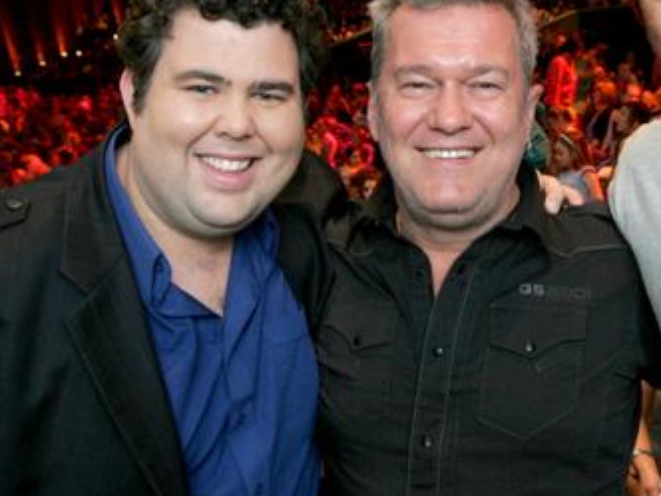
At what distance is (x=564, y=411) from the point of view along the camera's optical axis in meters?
1.66

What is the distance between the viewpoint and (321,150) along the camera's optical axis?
31.2ft

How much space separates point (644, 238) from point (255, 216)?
0.61 m

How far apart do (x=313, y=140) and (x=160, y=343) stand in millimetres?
8946

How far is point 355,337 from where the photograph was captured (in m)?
1.74

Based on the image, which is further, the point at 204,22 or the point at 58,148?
the point at 58,148

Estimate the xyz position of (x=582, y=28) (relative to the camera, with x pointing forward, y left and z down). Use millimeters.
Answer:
(16957, -3988, -3471)

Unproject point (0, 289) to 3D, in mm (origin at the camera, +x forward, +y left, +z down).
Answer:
(1480, 428, 56)

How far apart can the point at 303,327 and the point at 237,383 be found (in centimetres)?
16

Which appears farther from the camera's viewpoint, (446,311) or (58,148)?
(58,148)

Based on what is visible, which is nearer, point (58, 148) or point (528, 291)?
point (528, 291)

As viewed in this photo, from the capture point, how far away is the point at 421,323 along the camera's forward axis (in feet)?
5.64

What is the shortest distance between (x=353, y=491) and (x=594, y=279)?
513mm

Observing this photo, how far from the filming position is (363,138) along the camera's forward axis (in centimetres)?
980

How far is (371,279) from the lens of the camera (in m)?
1.80

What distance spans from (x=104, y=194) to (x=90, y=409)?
0.34 meters

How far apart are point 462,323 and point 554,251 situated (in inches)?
7.8

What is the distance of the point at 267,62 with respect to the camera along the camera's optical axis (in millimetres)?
1642

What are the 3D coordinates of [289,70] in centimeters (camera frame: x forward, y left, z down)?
(167, 6, -27)

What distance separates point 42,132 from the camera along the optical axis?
20.2 meters

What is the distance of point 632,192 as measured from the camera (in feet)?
5.69
